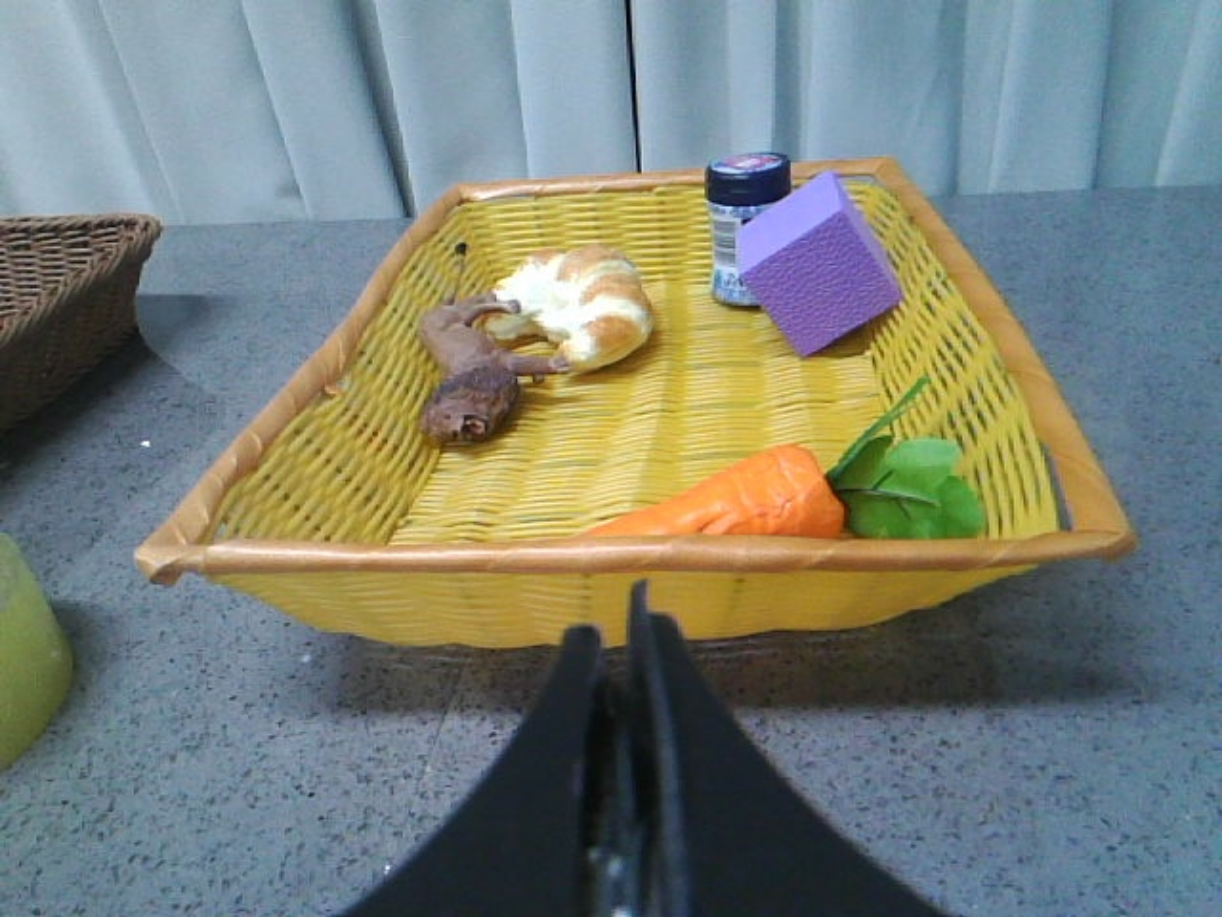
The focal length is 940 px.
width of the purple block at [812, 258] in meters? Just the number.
0.063

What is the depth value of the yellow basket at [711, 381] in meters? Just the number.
0.490

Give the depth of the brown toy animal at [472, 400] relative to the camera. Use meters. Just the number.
0.439

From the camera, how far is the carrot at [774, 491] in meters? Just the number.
0.326

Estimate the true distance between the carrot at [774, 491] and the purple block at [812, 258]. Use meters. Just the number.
0.176

